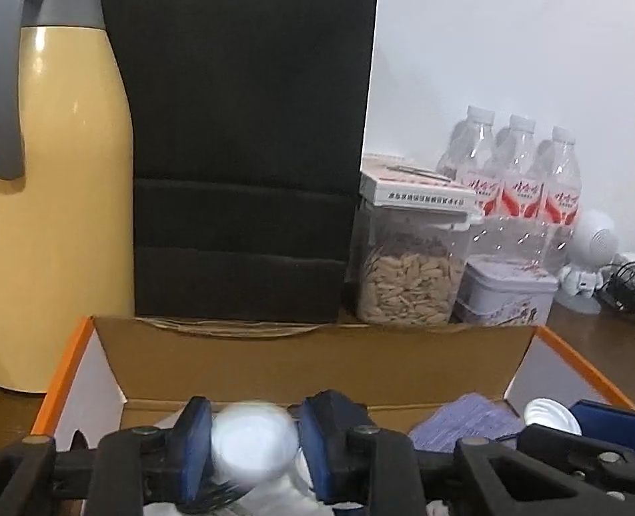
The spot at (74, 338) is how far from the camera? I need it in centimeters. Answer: About 25.0 centimeters
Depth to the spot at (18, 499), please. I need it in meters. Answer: About 0.062 meters
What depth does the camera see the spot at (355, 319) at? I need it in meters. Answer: About 0.488 meters
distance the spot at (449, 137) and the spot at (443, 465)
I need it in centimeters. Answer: About 52.4 centimeters
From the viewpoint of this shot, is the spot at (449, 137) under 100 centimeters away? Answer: Yes
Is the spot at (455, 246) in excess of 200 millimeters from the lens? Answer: Yes
